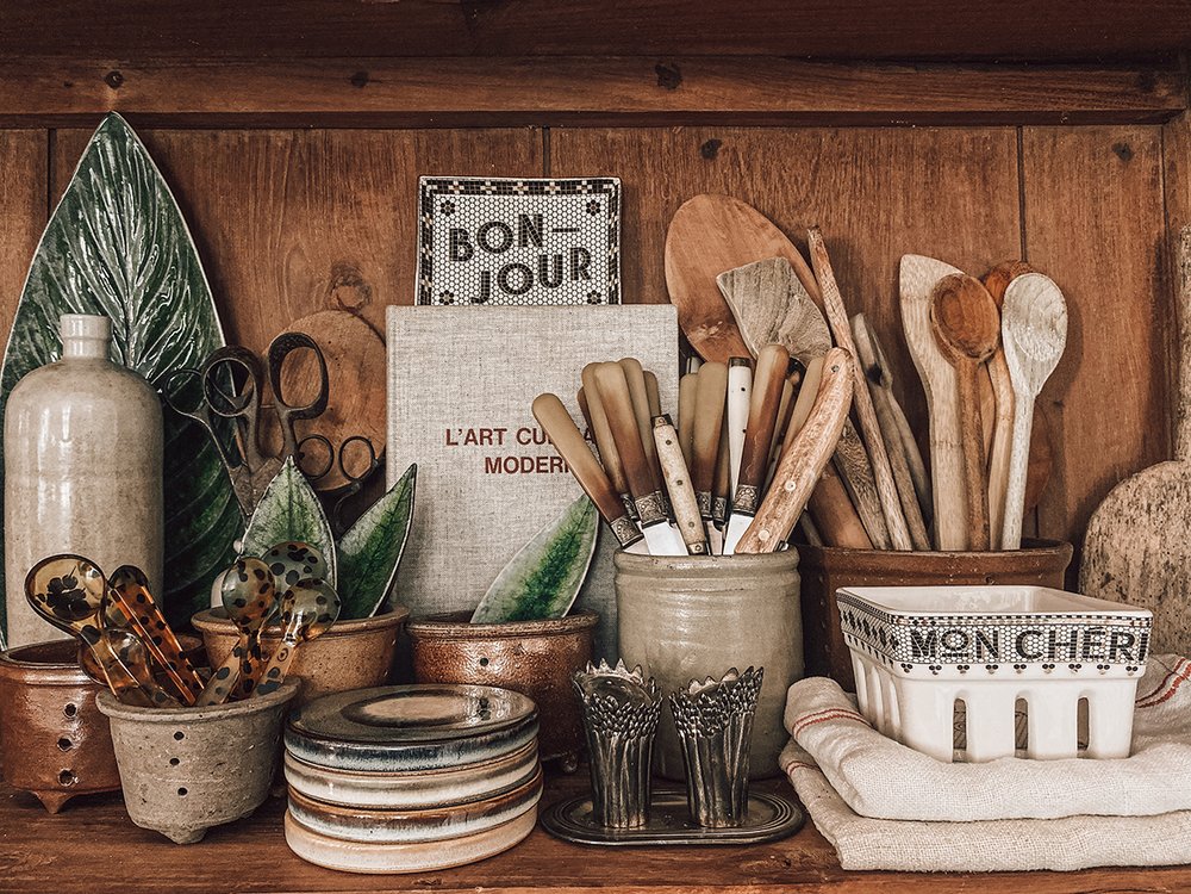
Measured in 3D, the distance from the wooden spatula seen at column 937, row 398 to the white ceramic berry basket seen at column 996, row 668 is 27.8 centimetres.
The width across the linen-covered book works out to 23.0 centimetres.
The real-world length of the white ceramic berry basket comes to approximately 16.1 centimetres.
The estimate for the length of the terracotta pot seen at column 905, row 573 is 18.1 centimetres.
